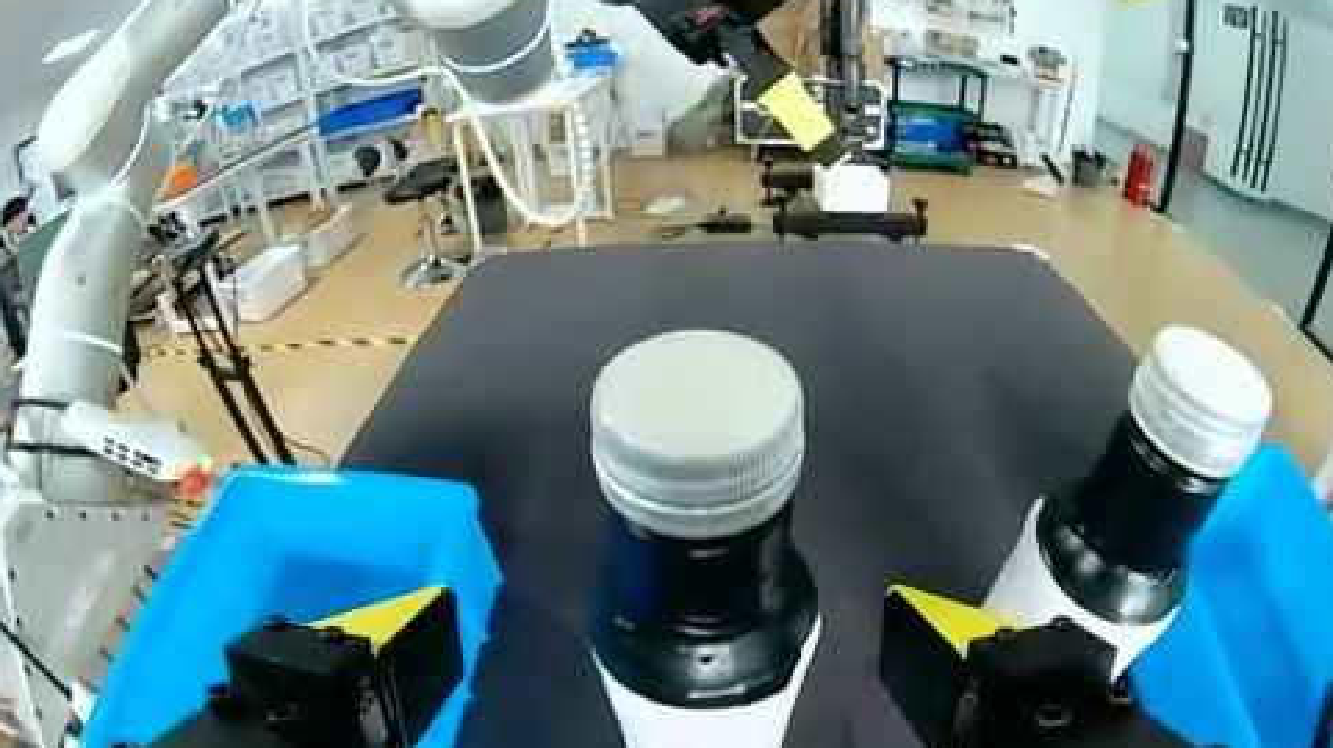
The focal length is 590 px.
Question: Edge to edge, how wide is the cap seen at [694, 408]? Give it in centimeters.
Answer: About 3.6 centimeters.

